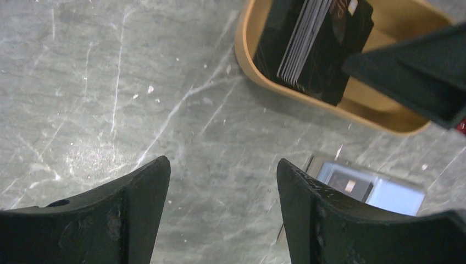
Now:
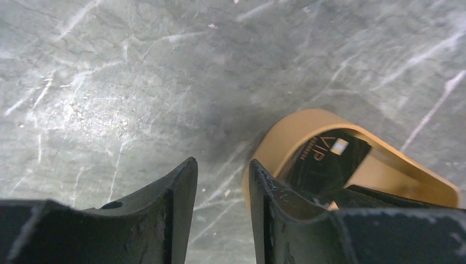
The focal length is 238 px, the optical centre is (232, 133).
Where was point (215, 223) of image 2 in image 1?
[222, 106]
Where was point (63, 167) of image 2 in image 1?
[74, 43]
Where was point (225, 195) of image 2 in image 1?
[227, 72]
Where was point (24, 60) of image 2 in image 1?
out of view
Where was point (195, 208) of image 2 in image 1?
[200, 88]
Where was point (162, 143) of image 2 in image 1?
[159, 14]
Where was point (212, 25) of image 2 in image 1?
out of view
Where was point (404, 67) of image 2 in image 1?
out of view
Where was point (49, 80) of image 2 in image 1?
out of view
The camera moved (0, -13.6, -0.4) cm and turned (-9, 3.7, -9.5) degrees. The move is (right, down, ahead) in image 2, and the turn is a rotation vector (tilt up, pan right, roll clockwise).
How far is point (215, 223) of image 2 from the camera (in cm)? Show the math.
In image 1: (222, 106)
Lens distortion: small
With the camera's turn undone = (222, 106) rotated by (9, -3.7, 9.5) degrees = (214, 64)
Shift in y = 64 - 223 = -159 px
Pixels from centre = 64 - 133 = -69 px
Depth = (focal length * move down - pixels from centre * move ahead) / shift = (238 * (-13.6) - (-69) * (-0.4)) / (-159) = (-3236.8 - 27.6) / (-159) = -3264.4 / (-159) = 20.5 cm
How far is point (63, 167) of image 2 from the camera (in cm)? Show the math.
In image 1: (74, 43)
Lens distortion: small
With the camera's turn undone = (74, 43) rotated by (9, -3.7, 9.5) degrees = (58, -39)
Shift in y = -39 - 167 = -206 px
Pixels from centre = -39 - 133 = -172 px
Depth = (focal length * move down - pixels from centre * move ahead) / shift = (238 * (-13.6) - (-172) * (-0.4)) / (-206) = (-3236.8 - 68.8) / (-206) = -3305.6 / (-206) = 16.0 cm
